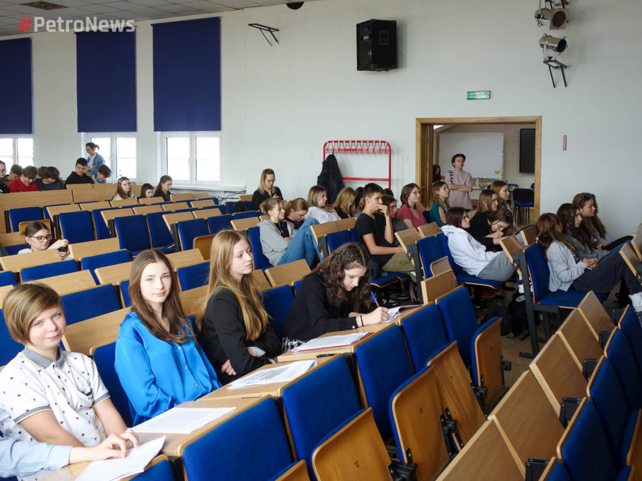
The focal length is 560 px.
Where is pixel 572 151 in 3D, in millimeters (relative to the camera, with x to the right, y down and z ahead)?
(3590, -1277, 8062)

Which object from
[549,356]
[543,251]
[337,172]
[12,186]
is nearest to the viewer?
[549,356]

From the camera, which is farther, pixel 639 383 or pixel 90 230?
pixel 90 230

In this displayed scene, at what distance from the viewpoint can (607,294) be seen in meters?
4.73

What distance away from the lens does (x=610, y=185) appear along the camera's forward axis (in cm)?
788

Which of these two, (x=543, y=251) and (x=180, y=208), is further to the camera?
(x=180, y=208)

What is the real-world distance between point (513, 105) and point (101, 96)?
880 cm

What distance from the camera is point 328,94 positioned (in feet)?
32.7

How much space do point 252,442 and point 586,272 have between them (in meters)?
3.86

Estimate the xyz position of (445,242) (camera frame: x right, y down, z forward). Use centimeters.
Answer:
(120, 2, 542)

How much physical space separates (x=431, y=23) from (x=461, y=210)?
14.7 feet

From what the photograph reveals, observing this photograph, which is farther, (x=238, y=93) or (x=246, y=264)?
(x=238, y=93)

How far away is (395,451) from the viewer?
2270mm

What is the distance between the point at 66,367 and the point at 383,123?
808 cm

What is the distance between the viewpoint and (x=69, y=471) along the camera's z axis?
4.92 feet

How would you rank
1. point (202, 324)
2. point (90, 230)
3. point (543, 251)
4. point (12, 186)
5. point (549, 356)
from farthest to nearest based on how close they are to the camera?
point (12, 186) → point (90, 230) → point (543, 251) → point (202, 324) → point (549, 356)

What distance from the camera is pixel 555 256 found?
469 cm

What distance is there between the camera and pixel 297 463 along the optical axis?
1707 mm

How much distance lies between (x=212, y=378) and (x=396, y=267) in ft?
10.5

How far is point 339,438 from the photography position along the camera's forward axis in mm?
1880

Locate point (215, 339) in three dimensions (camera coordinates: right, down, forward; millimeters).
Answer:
(-515, 488, 2768)

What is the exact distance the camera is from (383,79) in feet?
30.8

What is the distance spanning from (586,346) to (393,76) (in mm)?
7184
